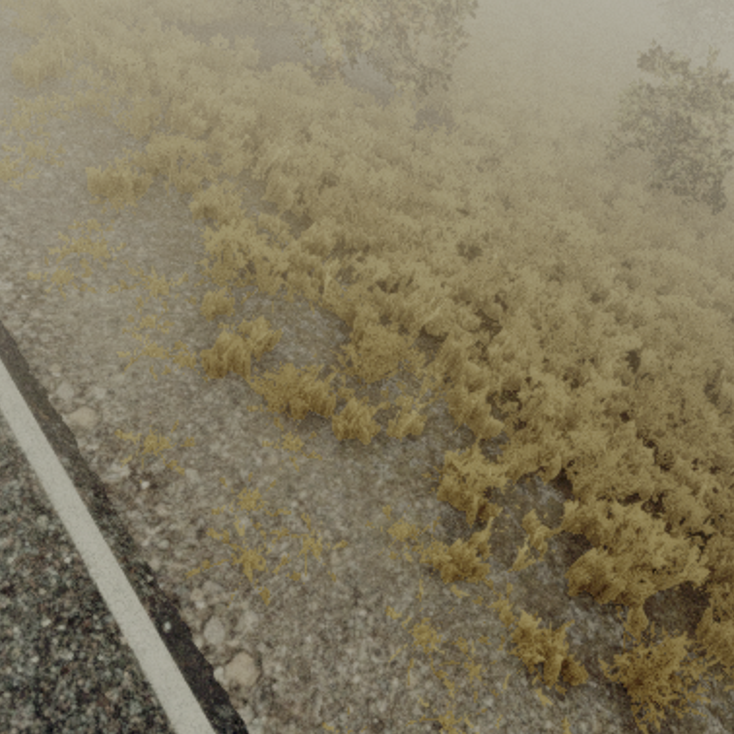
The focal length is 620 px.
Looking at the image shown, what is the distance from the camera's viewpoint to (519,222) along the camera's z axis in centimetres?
973

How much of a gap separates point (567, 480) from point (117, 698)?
4299mm

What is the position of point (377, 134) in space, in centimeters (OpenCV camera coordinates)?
(21, -402, 1025)

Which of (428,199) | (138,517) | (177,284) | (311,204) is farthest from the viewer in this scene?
(428,199)

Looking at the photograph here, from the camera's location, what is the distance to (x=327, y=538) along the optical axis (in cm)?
526

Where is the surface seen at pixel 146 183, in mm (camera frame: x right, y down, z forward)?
(-2576, -2229, 7509)

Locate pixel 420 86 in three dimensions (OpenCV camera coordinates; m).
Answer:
(1.12, -5.82, 12.08)

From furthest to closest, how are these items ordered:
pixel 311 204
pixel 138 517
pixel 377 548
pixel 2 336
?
1. pixel 311 204
2. pixel 2 336
3. pixel 377 548
4. pixel 138 517

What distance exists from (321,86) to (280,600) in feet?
30.6

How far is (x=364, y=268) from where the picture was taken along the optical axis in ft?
25.3

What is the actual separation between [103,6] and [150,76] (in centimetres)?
310

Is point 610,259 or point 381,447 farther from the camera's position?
point 610,259

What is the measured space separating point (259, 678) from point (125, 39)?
10.2m

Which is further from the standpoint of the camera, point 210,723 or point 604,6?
point 604,6

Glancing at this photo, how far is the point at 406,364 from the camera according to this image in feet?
20.6

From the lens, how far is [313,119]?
34.4 ft

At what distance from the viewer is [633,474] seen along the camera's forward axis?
22.1 ft

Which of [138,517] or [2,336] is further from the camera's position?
[2,336]

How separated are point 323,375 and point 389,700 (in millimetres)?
2899

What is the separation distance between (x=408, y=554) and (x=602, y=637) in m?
1.72

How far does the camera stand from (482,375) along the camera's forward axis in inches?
273

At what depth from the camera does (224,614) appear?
4.68 meters

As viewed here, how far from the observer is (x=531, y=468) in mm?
5915
